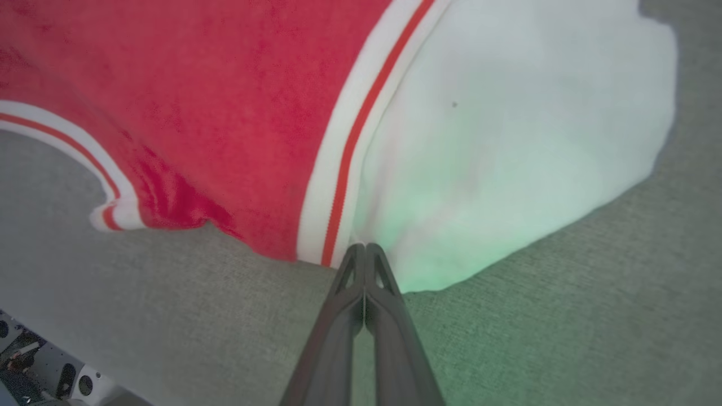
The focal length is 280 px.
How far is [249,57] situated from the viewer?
11.1 cm

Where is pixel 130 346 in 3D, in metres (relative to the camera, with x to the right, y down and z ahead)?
(-0.105, 0.066, 0.123)

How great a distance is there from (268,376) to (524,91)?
15.1 centimetres

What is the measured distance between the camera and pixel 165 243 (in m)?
0.118

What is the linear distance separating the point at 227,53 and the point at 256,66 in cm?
1.4

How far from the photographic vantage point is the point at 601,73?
0.098m

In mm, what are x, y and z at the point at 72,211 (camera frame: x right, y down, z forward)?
(-133, 5, 124)

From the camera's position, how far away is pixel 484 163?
0.333 feet

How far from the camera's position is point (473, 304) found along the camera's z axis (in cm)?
11.3

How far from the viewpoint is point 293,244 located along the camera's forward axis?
0.111m

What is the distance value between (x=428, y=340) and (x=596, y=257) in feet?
0.244

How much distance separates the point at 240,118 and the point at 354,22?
0.191 ft

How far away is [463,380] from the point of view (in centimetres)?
11.4

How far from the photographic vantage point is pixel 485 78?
10.0cm
